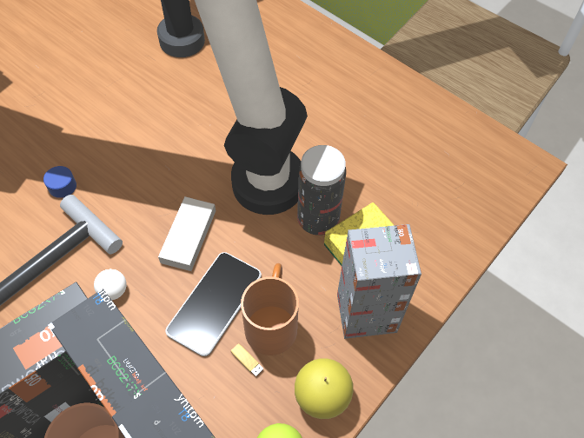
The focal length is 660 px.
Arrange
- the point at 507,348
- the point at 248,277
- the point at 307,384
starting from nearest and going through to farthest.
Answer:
1. the point at 307,384
2. the point at 248,277
3. the point at 507,348

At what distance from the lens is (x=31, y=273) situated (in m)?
0.923

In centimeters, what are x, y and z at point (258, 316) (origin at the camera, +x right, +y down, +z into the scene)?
(-4.6, 13.5, 91.2)

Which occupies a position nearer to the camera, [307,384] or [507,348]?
[307,384]

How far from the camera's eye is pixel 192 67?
114.9 cm

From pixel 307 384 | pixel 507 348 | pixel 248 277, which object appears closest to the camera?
pixel 307 384

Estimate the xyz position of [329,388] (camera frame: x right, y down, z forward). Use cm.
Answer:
(4.6, 20.6, 79.7)

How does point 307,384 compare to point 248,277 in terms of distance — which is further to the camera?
point 248,277

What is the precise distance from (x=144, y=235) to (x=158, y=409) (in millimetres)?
451

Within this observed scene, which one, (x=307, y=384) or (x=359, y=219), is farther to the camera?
(x=359, y=219)

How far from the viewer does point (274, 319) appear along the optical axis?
91.0 cm

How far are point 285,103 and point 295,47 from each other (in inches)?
13.00

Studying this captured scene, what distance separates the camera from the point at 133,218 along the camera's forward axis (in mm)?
994

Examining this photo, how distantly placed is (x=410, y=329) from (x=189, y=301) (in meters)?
0.310

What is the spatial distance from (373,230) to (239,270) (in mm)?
249

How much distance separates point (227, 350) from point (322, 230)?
22.1cm

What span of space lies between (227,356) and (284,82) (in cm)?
49.5

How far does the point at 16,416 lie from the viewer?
2.275 ft

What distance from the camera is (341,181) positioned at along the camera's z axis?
87.7cm

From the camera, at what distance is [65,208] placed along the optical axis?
3.204 feet

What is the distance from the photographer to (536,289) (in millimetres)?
1945

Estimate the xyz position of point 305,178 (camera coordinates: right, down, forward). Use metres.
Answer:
(0.018, -0.054, 0.876)

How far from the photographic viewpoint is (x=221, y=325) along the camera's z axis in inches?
35.44
